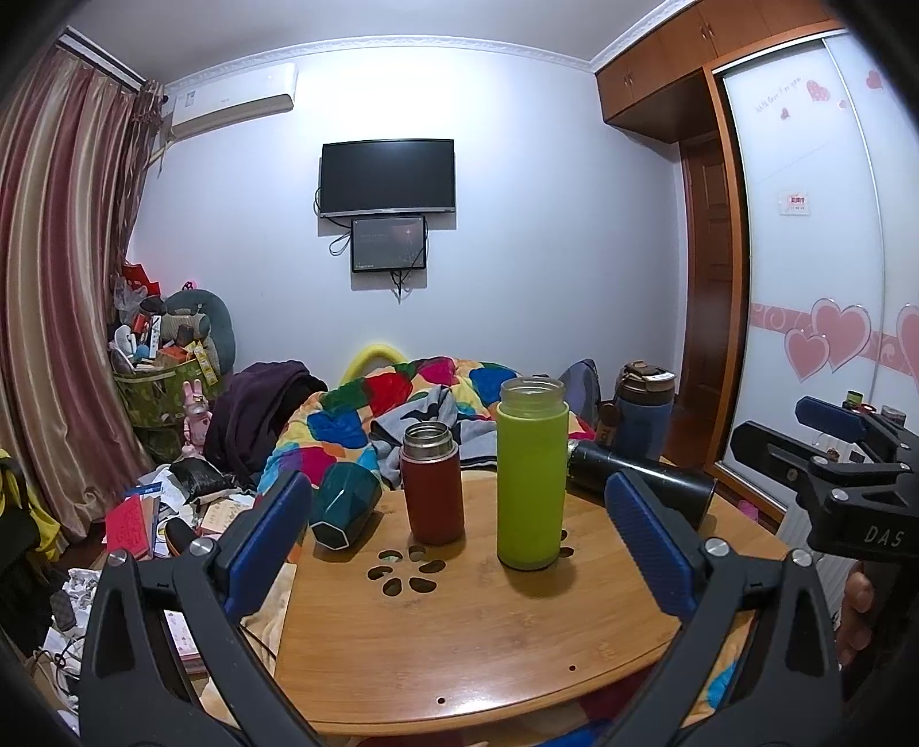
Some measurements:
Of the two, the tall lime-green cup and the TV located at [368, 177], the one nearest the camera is the tall lime-green cup.
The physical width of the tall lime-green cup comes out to 59mm.
